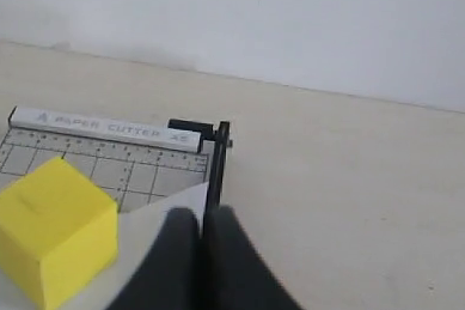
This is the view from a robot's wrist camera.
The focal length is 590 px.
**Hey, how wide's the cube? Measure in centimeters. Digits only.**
8.4

